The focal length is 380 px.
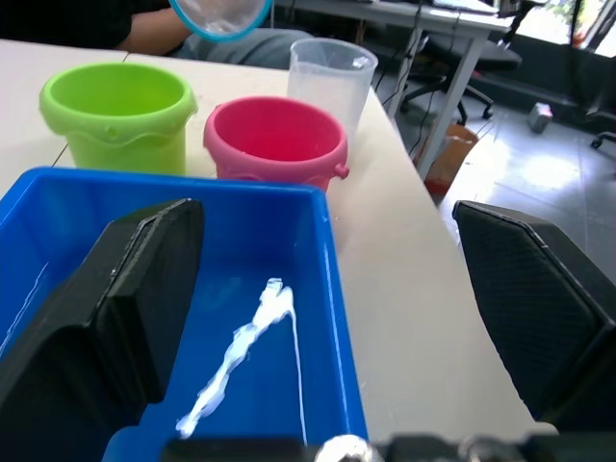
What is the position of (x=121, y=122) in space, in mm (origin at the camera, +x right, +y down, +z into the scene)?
(-133, -77, 264)

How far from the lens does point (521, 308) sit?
0.236ft

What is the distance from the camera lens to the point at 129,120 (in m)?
0.266

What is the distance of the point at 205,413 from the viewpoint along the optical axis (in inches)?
8.03

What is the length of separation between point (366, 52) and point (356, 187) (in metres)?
0.147

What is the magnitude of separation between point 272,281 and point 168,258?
21.1cm

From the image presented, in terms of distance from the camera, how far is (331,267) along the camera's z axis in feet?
0.704

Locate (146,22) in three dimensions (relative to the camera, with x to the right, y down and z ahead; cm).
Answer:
(-36.8, -47.6, 84.2)

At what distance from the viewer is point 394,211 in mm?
392

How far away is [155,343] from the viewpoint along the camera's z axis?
6.5cm

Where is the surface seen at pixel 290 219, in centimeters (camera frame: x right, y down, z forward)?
(-1.3, -0.8, 27.0)

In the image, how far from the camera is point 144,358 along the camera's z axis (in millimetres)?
64

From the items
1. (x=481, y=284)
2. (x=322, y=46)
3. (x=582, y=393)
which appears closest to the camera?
(x=582, y=393)

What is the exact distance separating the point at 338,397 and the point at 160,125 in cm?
23.0

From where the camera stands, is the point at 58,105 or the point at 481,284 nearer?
the point at 481,284

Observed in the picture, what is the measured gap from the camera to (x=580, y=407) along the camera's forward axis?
2.43 inches

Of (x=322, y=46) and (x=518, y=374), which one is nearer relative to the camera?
(x=518, y=374)

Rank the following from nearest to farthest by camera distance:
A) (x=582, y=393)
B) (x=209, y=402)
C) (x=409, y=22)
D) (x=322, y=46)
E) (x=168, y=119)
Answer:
(x=582, y=393)
(x=209, y=402)
(x=168, y=119)
(x=322, y=46)
(x=409, y=22)

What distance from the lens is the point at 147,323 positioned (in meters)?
0.061

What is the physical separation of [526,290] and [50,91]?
335mm

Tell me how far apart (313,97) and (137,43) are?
67.1 centimetres

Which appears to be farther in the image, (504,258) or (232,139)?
(232,139)
